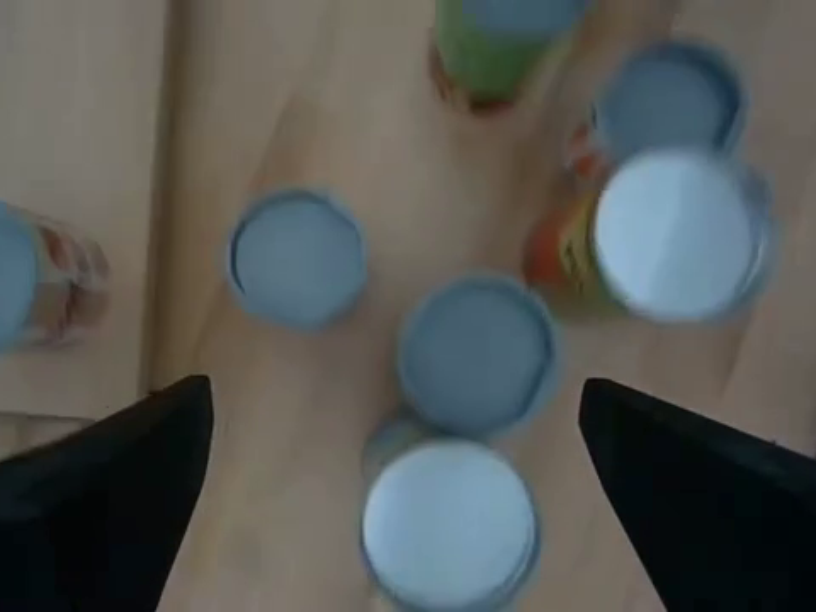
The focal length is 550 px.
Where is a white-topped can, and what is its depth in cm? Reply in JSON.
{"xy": [451, 522], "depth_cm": 21.0}
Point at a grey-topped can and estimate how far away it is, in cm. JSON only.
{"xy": [478, 354], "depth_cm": 22.9}
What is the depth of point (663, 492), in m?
0.083
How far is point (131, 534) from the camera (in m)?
0.075
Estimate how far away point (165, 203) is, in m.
0.307
